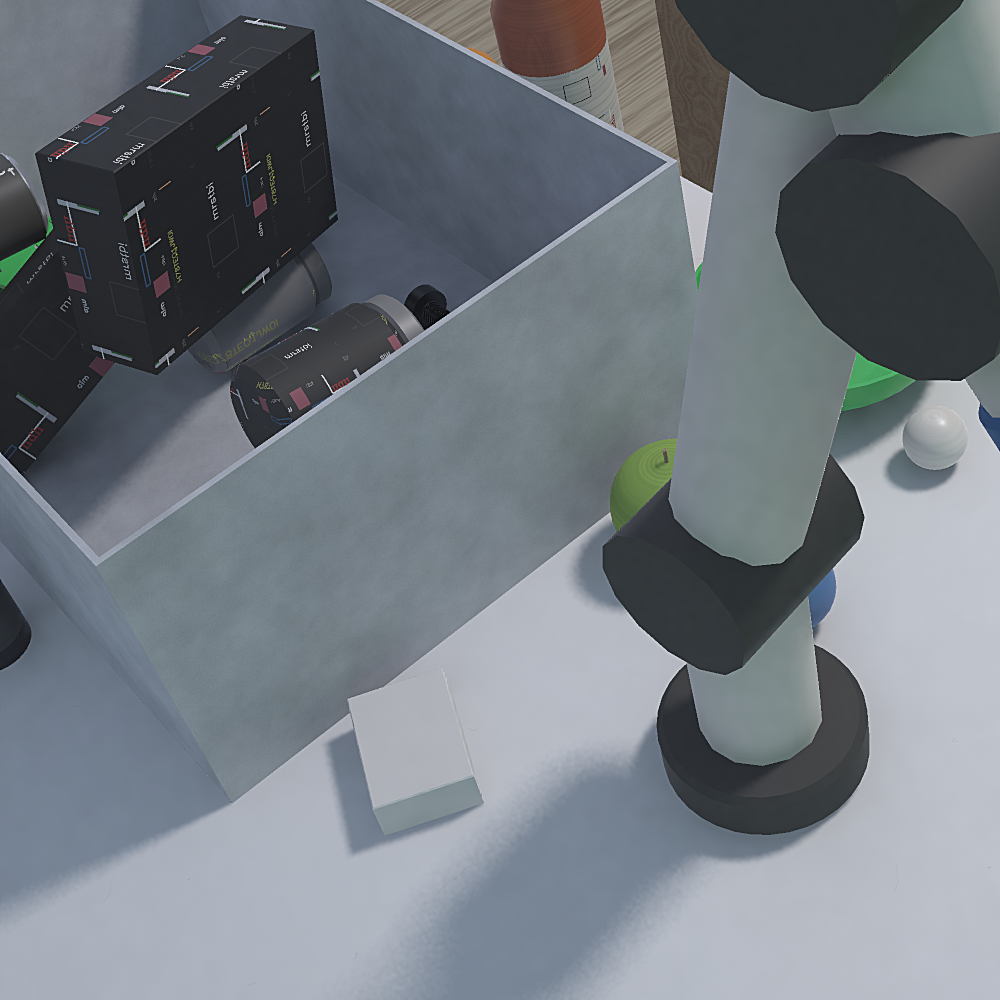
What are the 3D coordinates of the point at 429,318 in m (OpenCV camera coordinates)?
(-0.051, -0.131, 1.262)

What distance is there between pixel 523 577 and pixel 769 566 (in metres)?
0.31

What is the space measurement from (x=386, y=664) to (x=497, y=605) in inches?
3.26

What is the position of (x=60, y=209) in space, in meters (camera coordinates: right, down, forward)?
(-0.272, -0.180, 1.081)

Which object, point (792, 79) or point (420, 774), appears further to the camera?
point (420, 774)

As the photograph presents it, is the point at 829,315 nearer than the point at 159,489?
Yes

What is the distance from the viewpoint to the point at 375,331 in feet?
3.38

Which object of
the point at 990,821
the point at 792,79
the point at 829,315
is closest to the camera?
the point at 792,79

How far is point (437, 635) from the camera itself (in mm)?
1076

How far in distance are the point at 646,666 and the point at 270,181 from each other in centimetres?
42.4

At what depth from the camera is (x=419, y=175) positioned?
1.29m

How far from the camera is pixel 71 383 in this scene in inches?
48.58

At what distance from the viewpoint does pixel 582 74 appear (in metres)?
1.21

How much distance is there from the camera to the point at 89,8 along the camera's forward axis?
1.38m

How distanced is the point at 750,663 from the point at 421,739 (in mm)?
221

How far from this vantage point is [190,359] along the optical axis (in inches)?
51.66

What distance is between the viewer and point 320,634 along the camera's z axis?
1007 millimetres
